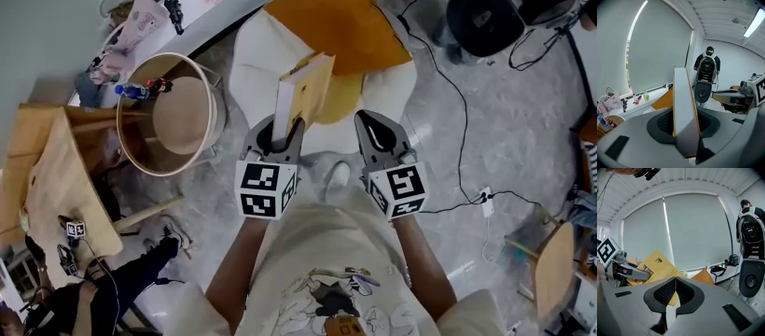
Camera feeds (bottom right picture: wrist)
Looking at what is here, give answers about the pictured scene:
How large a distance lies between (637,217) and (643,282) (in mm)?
1835

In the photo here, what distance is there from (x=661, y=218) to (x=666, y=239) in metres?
0.540

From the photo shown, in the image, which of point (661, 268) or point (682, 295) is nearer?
point (682, 295)

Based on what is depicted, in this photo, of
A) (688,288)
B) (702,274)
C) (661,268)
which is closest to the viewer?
(688,288)

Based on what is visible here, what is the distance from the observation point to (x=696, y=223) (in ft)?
3.452

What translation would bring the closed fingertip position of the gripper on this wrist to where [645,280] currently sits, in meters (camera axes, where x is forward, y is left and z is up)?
(0.028, 0.106, -0.045)

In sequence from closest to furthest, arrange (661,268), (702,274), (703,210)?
(661,268)
(702,274)
(703,210)

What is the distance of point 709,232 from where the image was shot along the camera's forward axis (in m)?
1.077

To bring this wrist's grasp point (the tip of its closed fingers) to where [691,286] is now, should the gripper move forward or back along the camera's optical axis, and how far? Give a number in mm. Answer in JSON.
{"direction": "back", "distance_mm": 38}

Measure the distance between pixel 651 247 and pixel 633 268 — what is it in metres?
1.179

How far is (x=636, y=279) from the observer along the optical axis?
106 millimetres

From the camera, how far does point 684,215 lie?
1.026 metres

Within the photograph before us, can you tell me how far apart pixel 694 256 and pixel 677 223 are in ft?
2.772

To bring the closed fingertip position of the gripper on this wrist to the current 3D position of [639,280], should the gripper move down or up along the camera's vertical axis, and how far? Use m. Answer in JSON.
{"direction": "down", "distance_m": 0.042}

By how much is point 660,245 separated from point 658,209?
3.224ft

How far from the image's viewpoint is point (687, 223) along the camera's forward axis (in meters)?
1.052

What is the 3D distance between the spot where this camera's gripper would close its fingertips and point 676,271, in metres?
0.115

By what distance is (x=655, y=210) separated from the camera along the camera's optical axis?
3.283ft

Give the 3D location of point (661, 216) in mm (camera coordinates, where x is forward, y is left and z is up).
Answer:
(1032, 481, 885)

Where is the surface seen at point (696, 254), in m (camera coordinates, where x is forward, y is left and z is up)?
(1.132, -0.353, -0.064)

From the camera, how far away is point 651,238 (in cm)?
109.3

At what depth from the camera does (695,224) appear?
1.056 metres

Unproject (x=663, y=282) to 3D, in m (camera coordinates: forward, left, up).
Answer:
(0.077, 0.030, -0.055)

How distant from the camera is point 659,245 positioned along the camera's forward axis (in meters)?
1.123

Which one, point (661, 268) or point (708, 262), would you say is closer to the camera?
point (661, 268)

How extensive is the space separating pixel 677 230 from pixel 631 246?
1.457 meters

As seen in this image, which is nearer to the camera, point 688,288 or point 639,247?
point 688,288
